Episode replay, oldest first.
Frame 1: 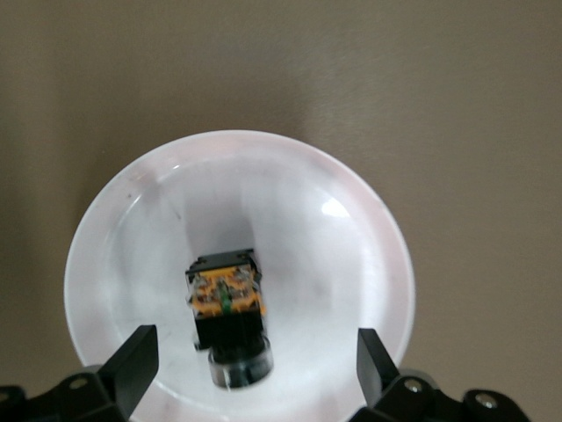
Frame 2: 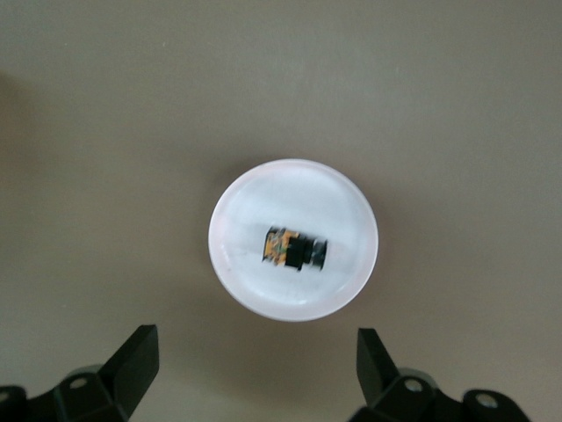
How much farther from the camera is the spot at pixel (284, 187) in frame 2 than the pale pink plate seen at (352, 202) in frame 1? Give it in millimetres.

191

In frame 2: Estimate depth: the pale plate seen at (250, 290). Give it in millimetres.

400

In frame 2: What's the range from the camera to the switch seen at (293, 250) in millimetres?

359

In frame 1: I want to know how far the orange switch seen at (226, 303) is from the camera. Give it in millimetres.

168

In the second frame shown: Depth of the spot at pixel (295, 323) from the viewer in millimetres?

412

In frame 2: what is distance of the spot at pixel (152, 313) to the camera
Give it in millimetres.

426

